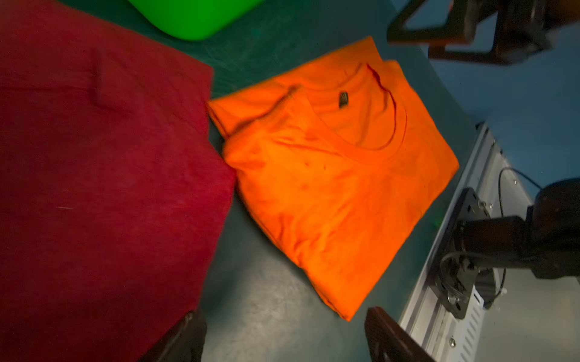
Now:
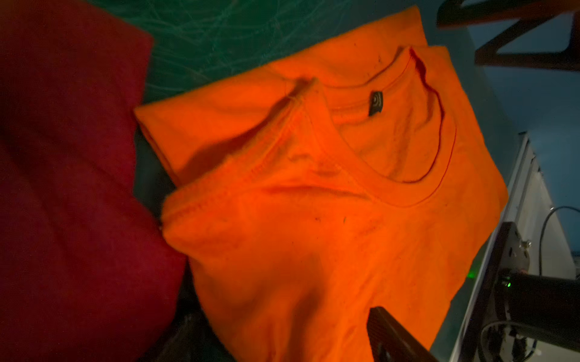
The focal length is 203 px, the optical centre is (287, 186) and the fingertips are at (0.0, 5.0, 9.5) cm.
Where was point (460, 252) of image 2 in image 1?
[416, 199]
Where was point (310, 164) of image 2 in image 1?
[301, 133]
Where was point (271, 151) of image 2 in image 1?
[277, 122]
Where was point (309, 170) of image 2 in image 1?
[300, 136]
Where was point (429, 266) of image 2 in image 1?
[392, 205]
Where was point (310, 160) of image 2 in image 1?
[300, 130]
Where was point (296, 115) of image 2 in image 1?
[289, 104]
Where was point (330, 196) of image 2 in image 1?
[314, 151]
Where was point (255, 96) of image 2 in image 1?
[266, 96]
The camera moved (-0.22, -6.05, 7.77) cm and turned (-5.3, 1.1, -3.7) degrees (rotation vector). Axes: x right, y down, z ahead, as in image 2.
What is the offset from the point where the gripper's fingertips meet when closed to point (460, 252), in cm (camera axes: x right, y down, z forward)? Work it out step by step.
Same point in image 1: (416, 199)
Lens distortion: small
With the camera's turn undone = (416, 199) rotated by (5.3, -1.1, 3.7) degrees = (410, 188)
Parallax in y = 188 - 252 = -64 px
Pixels from centre = 188 - 186 = 2 px
Depth = (focal length × move down - pixels from centre × move ahead) / parallax = (203 × (-6.05) - 2 × 7.77) / (-64) = (-1228.15 - 15.54) / (-64) = -1243.69 / (-64) = 19.4 cm
Right of the camera ≈ 16.6 cm
Down from the camera ≈ 5.9 cm
Offset = (right, down, depth) - fingertips = (16.6, 5.9, 19.4) - (0.0, 5.0, 9.5) = (16.6, 0.9, 9.9) cm
Is that point where the fingertips would close? no
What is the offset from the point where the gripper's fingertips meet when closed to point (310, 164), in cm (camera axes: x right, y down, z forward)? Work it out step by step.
Same point in image 1: (301, 133)
Lens distortion: small, but non-square pixels can throw off triangulation
Estimated depth ≈ 11.5 cm
Right of the camera = (x - centre x) × depth / focal length = (310 - 287) × 11.5 / 203 = 1.3 cm
Down from the camera = (y - centre y) × depth / focal length = (164 - 186) × 11.5 / 203 = -1.2 cm
Offset = (right, down, depth) - fingertips = (1.3, -1.2, 11.5) - (0.0, 5.0, 9.5) = (1.3, -6.2, 2.0) cm
Is that point where the fingertips would close? no
